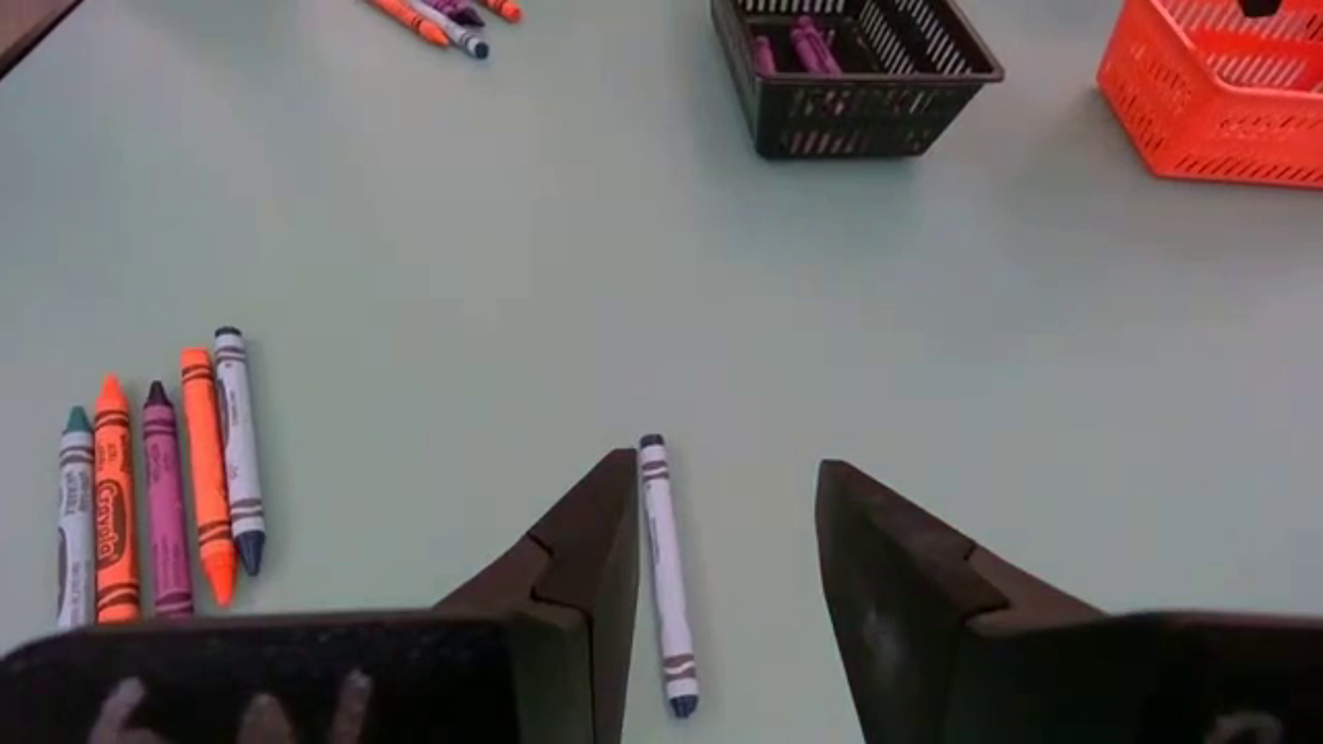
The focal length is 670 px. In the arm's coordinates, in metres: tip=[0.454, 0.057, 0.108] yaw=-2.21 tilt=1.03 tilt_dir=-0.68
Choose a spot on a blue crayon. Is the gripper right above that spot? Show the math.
Blue crayon: pixel (664, 569)
Spot straight below the gripper: (687, 647)
Offset right in the picture ~ -0.006 m
Offset up in the picture ~ 0.022 m
Picture right, in the arm's axes = (cos(yaw), sin(yaw)) = (cos(-2.21), sin(-2.21)) = (-0.597, -0.803)
Picture up, in the arm's axes = (-sin(yaw), cos(yaw)) = (0.803, -0.597)
Move = offset right * picture right + offset up * picture up = -0.006 * (-0.597, -0.803) + 0.022 * (0.803, -0.597) = (0.021, -0.008) m
Target = tip + move = (0.454, 0.057) + (0.021, -0.008) = (0.475, 0.049) m
Length of the move = sqrt(0.021**2 + (-0.008)**2) = 0.022 m
Lined up (within 0.02 m)? 0.022 >= 0.02, so no
